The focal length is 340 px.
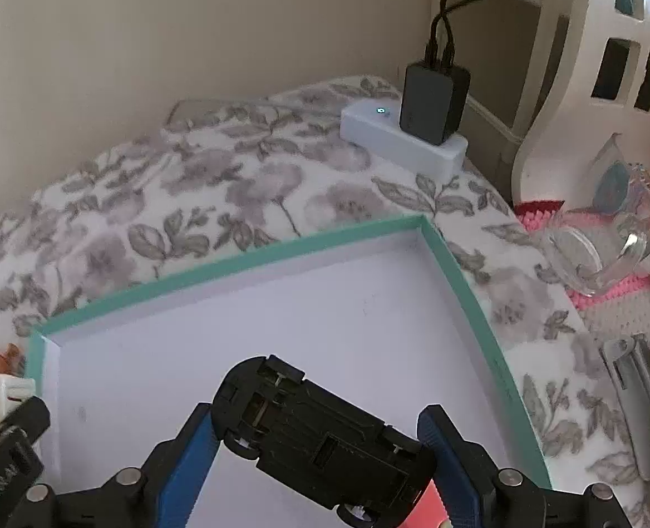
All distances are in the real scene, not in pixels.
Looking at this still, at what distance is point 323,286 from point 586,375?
19.5cm

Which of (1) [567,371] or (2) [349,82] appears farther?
(2) [349,82]

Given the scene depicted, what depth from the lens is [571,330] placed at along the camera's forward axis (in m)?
0.196

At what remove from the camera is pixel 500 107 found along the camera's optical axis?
0.338 meters

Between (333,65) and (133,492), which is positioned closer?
(133,492)

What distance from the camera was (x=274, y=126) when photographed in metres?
0.348

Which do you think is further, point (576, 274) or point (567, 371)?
point (576, 274)

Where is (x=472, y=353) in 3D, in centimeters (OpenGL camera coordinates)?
(8.8, -5.0, -18.5)

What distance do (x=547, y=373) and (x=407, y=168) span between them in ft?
0.669

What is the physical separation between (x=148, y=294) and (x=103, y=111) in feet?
1.058

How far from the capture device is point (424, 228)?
0.218 meters

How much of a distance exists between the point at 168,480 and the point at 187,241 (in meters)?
0.218

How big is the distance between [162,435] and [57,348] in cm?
12.4

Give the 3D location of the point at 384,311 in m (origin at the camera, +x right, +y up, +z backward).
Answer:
(0.037, -0.029, -0.209)

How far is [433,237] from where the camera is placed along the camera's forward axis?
8.37 inches

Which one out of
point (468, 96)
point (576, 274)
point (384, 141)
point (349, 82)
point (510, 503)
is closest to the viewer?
point (510, 503)

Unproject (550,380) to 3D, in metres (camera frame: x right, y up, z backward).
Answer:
(0.147, -0.068, -0.177)

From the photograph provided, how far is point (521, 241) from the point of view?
24.4 cm

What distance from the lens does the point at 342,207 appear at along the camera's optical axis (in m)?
0.268

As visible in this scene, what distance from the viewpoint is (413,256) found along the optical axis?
0.231 meters

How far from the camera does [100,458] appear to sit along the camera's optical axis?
156 mm

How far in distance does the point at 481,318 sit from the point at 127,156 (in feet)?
1.308

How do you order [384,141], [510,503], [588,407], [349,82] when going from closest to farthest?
1. [510,503]
2. [588,407]
3. [384,141]
4. [349,82]
